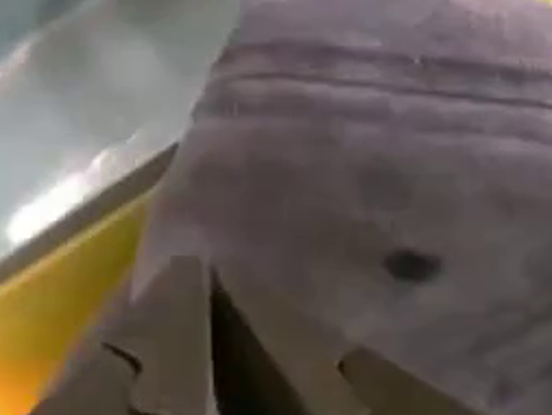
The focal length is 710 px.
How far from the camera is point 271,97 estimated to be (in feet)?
0.471

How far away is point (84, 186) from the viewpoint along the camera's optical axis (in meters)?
0.296

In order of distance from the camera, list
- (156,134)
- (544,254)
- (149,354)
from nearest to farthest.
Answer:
1. (149,354)
2. (544,254)
3. (156,134)

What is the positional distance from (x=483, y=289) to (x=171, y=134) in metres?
0.183

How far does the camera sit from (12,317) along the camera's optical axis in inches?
8.13

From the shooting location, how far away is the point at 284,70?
0.146 meters

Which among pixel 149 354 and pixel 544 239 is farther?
pixel 544 239

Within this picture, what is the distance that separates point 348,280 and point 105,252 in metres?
0.092

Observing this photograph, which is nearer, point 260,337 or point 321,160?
point 260,337

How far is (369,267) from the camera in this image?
139mm

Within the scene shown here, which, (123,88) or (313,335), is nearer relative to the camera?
(313,335)

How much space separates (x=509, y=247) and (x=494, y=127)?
0.023 meters

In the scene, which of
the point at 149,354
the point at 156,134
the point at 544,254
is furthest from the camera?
the point at 156,134

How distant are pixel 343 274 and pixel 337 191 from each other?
0.62 inches

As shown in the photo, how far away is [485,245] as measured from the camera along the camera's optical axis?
140 millimetres

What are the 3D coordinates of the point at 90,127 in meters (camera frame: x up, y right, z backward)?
(0.036, -0.084, -0.311)

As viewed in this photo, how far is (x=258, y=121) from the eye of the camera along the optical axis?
0.142 m

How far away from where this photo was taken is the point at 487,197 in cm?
14.2

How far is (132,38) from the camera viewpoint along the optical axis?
331 mm

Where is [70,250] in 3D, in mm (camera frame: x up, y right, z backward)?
(-12, -59, -198)

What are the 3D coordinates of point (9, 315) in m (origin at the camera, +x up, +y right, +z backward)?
(-0.033, -0.080, -0.205)

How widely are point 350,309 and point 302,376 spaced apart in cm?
6.8

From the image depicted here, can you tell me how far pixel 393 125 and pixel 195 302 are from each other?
71 millimetres
